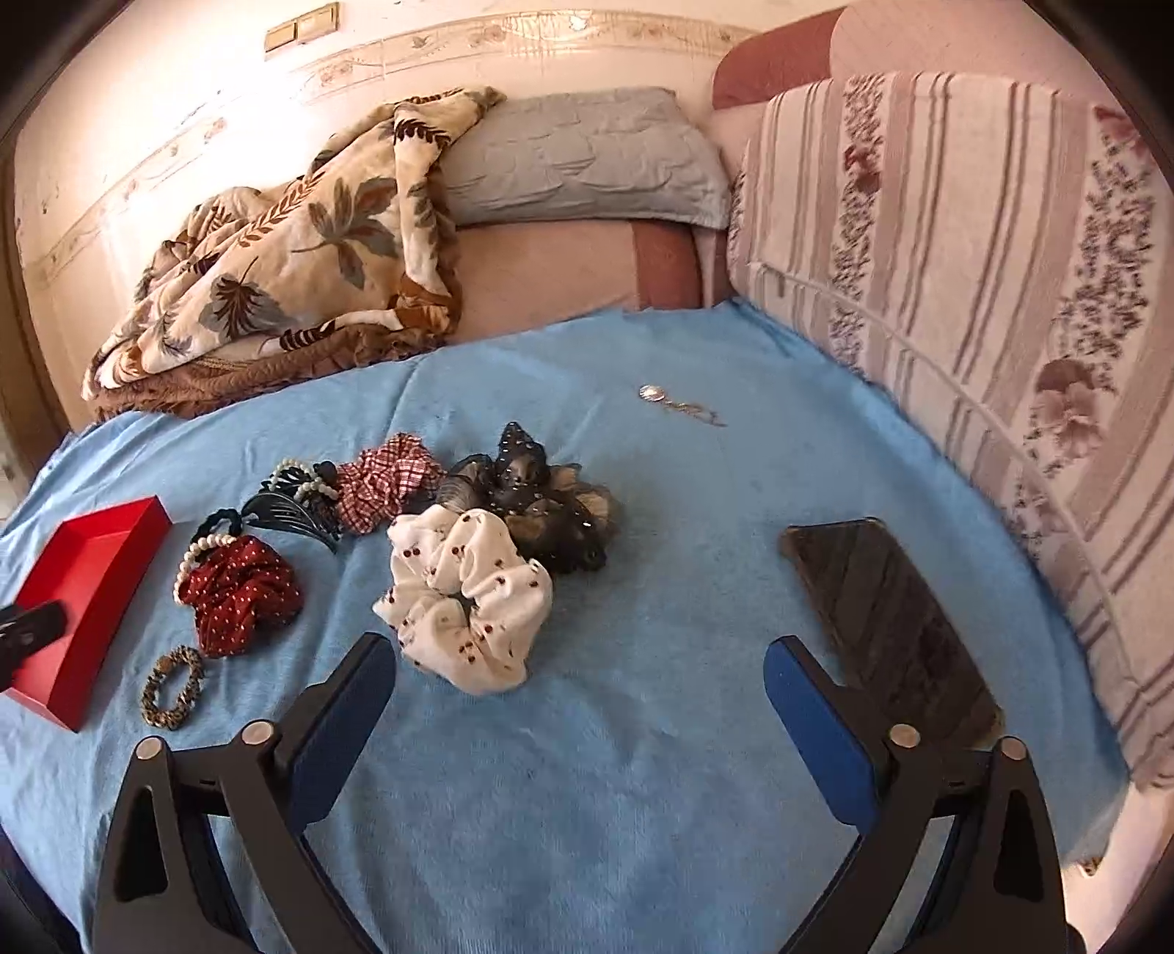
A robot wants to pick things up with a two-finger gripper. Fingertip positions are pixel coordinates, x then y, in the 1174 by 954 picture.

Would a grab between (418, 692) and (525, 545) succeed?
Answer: Yes

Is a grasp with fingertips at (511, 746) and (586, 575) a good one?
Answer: No

